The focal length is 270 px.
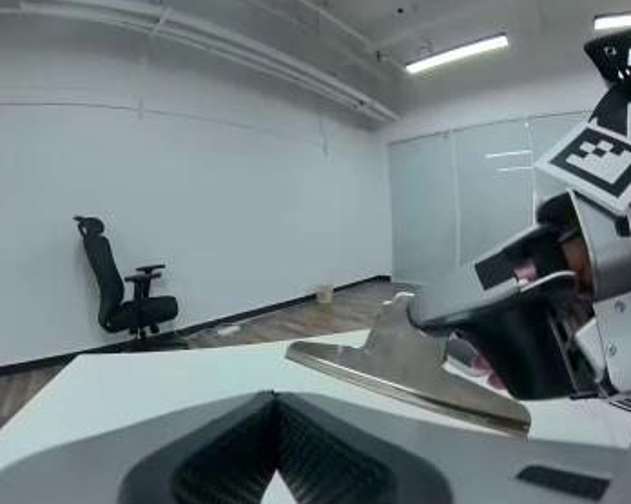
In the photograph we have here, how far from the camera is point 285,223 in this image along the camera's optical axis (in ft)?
10.503

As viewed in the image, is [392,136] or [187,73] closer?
[187,73]

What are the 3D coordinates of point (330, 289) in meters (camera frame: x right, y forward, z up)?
(0.203, 3.510, -0.476)

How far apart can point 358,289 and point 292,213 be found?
1712mm

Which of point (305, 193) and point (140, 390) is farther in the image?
point (305, 193)

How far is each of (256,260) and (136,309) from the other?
4.924ft

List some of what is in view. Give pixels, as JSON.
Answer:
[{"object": "blade", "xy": [414, 376]}]

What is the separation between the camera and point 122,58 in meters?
1.735

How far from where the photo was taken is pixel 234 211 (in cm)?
268.4

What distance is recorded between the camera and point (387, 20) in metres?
3.022

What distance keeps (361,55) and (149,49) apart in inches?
110.84

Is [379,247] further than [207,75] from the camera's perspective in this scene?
Yes

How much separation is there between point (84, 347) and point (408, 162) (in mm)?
4870

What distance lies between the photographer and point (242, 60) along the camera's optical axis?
2322mm

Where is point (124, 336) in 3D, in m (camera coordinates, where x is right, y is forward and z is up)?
(-1.566, 1.868, -0.702)

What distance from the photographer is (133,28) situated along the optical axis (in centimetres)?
151.6

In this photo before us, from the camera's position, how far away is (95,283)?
1.705 m

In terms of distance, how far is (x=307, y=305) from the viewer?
134.32 inches
